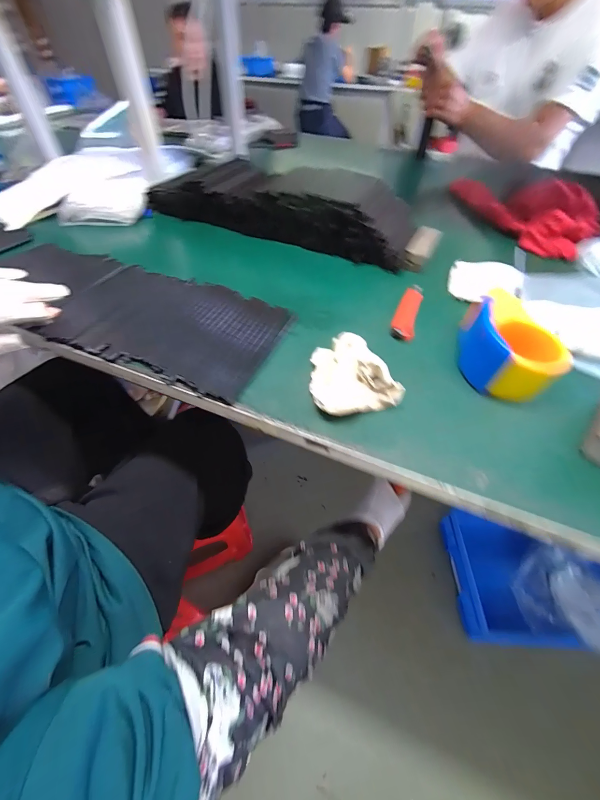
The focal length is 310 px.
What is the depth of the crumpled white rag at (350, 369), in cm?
32.9
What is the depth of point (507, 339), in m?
0.309
